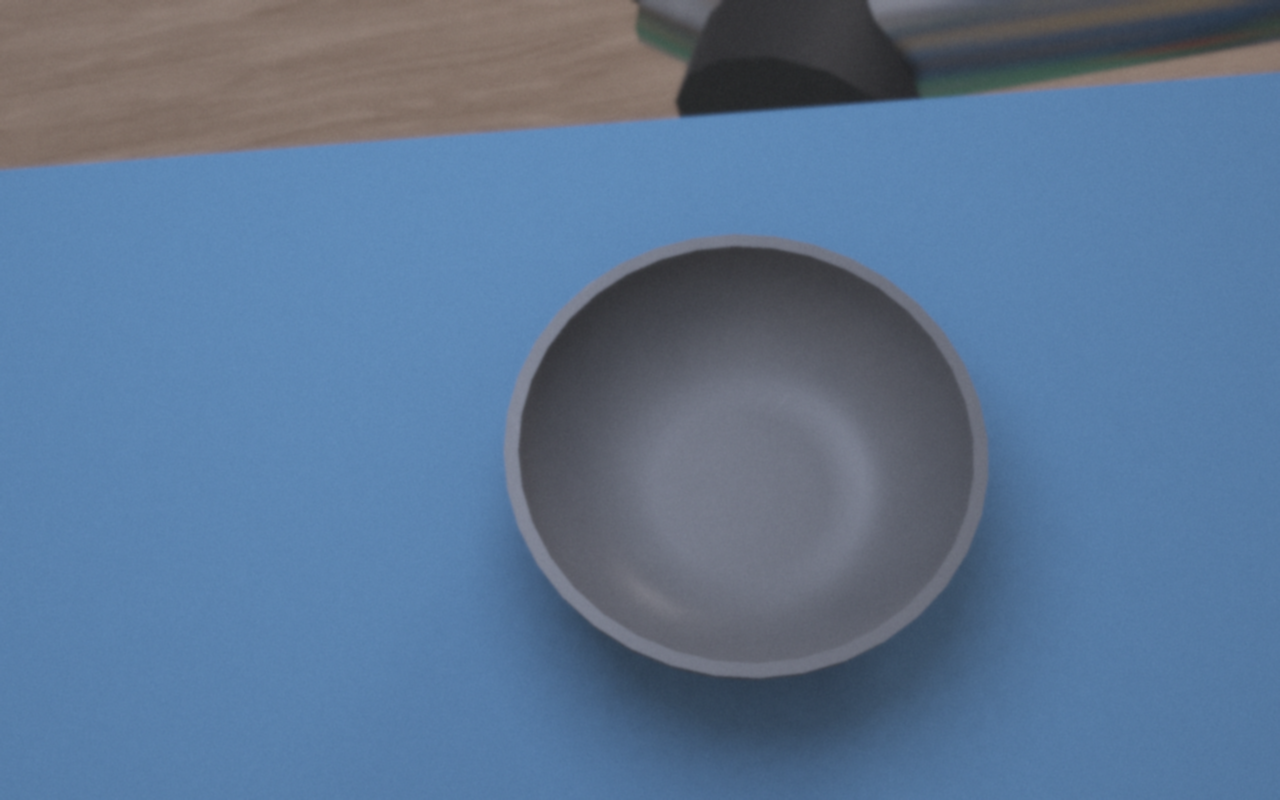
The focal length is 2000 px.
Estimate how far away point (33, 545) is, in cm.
44.0
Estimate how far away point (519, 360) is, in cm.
46.0
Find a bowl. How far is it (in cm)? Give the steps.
Position in the image: (746, 456)
Edge pixels: (536, 560), (956, 351)
Apparent size = √((956 − 536)² + (560 − 351)²) = 469 px
Real size ≈ 10.1 cm
Distance from the camera = focal length × real size / apparent size = 2000 × 10.1 / 469 = 43.1 cm
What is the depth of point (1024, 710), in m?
0.425
